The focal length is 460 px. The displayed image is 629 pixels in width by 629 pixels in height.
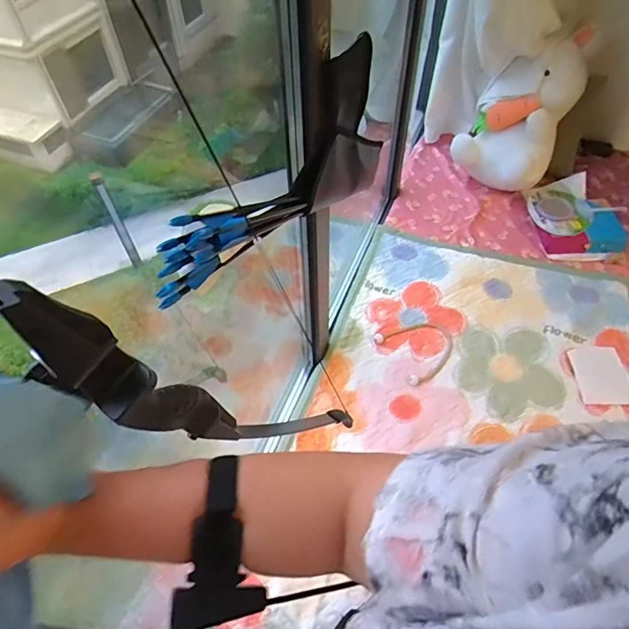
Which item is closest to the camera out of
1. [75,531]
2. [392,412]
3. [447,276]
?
[75,531]

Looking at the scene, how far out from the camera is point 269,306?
135.5 cm

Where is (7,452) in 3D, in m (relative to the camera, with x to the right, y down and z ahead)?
(-0.183, 0.082, 0.271)

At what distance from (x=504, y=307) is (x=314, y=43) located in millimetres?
1031

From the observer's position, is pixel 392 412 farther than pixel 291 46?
Yes

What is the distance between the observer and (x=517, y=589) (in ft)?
0.663

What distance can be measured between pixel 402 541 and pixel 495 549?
0.061m

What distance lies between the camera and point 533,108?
1.505 metres

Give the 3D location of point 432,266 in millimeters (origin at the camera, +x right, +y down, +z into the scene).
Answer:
(380, -156, 1466)

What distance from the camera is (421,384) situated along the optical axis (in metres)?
1.199

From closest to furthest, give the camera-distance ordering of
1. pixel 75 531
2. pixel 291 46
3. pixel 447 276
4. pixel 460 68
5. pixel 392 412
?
pixel 75 531 → pixel 291 46 → pixel 392 412 → pixel 447 276 → pixel 460 68

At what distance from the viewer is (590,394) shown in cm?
132.5

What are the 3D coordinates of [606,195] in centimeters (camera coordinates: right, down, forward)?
(116.9, -47.8, 182.6)

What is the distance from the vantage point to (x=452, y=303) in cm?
134.4

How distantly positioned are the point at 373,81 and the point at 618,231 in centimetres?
106.1

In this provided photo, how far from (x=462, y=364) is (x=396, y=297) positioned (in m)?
0.284

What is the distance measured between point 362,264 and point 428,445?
24.08 inches

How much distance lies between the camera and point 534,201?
1.618 meters

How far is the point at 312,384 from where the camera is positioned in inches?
47.41

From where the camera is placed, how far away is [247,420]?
115.7cm

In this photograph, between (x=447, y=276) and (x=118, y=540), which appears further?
(x=447, y=276)

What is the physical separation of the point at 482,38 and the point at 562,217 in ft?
2.097

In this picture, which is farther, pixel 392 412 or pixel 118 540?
pixel 392 412
